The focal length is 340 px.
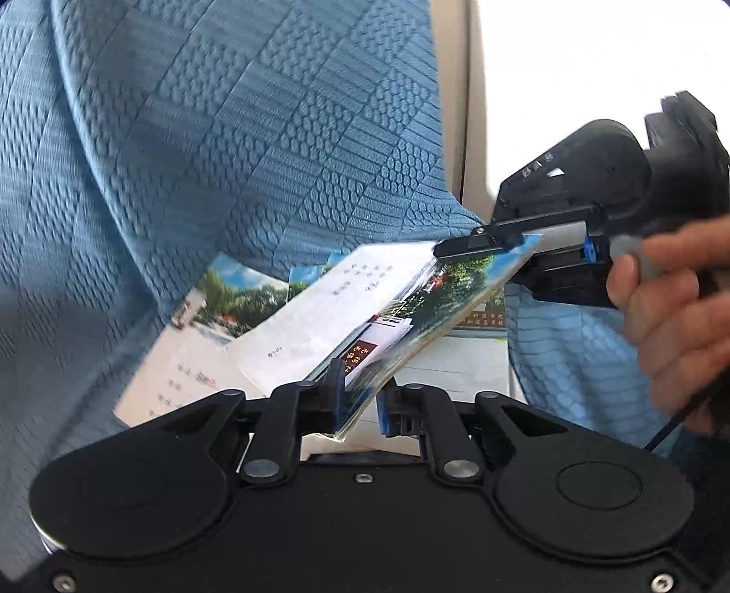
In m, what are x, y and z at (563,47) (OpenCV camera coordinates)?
(0.211, -0.253, 0.242)

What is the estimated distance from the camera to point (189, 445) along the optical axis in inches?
2.43

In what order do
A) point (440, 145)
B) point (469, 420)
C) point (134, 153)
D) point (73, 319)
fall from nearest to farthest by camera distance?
point (469, 420)
point (134, 153)
point (73, 319)
point (440, 145)

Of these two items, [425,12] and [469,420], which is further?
[425,12]

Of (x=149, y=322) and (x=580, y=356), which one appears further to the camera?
(x=149, y=322)

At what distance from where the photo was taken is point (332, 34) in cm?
24.8

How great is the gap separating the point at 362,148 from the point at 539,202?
21.3cm

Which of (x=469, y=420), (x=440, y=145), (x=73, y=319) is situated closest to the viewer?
(x=469, y=420)

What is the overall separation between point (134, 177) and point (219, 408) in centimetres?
24.1

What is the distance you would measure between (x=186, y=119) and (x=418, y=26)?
0.24 metres

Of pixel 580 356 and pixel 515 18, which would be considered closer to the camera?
pixel 580 356

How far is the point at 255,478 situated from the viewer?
5.5cm

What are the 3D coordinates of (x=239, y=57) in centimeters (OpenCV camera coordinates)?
(-10.2, -19.2, 22.3)

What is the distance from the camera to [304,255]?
329 mm

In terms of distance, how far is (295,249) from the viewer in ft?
1.08

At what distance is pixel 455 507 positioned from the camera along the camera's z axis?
0.05 metres

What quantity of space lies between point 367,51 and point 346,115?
0.228ft

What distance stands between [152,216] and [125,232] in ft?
0.09

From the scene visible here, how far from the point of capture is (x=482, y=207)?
19.24 inches

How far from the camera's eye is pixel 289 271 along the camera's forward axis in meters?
0.32

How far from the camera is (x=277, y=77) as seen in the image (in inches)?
9.82

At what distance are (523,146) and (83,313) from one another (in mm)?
541

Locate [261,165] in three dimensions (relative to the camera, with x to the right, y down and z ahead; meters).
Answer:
(-0.092, -0.113, 0.290)
